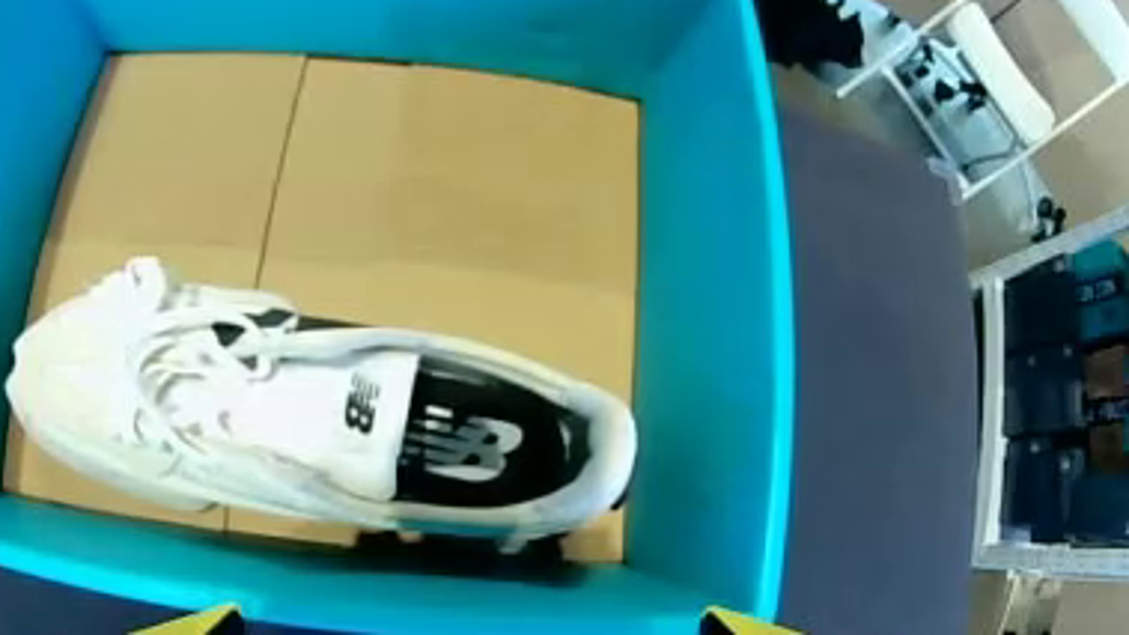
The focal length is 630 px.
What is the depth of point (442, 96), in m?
0.347
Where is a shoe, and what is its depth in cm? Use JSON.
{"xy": [189, 395], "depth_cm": 22.4}
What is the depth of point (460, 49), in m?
0.331
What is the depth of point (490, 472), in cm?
26.9
